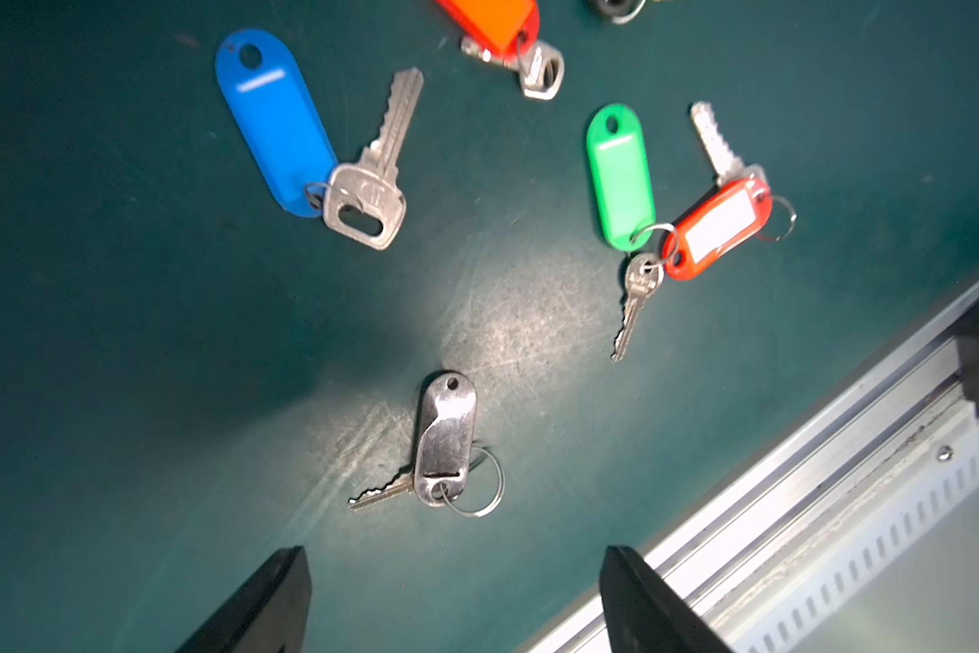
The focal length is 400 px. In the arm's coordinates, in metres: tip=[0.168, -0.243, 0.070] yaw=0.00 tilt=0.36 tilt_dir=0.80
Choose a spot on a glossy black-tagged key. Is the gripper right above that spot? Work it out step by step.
Glossy black-tagged key: at (442, 436)
Spot straight below the gripper: (417, 426)
Offset right in the image: about 0.009 m
Offset up in the image: about -0.005 m
Image right, in the arm's axes = (cos(yaw), sin(yaw)) = (cos(0.00), sin(0.00)) = (1.000, 0.000)
Image up, in the arm's axes = (-sin(yaw), cos(yaw)) = (0.000, 1.000)
Move = offset right * image right + offset up * image up = 0.009 * (1.000, 0.000) + (-0.005) * (0.000, 1.000) = (0.009, -0.005) m
New position = tip + move = (0.168, -0.243) + (0.009, -0.005) = (0.177, -0.248) m
Distance to move = sqrt(0.009^2 + (-0.005)^2) = 0.010 m
Lined up (within 0.02 m)? 0.010 < 0.02, so yes
